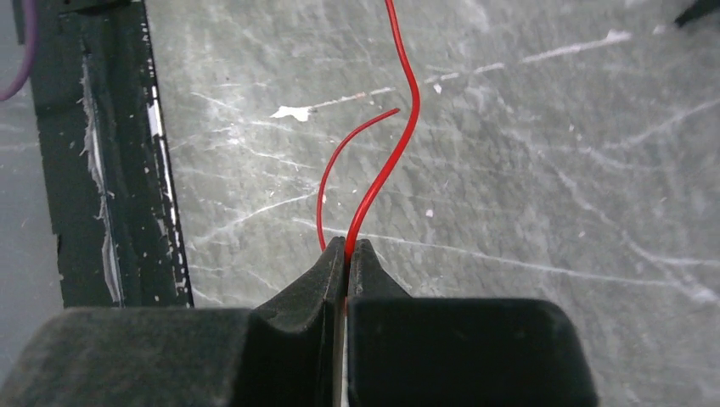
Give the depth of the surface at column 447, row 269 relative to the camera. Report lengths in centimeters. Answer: 32.0 cm, roughly.
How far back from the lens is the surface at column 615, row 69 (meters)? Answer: Estimated at 0.323 m.
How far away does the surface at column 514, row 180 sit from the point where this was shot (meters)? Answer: The camera is 0.322 m from the surface at column 514, row 180.
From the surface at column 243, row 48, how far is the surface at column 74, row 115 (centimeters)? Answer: Estimated: 17.2 cm.
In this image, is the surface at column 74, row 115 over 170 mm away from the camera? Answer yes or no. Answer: yes
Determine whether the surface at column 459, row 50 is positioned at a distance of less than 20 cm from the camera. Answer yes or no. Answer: no
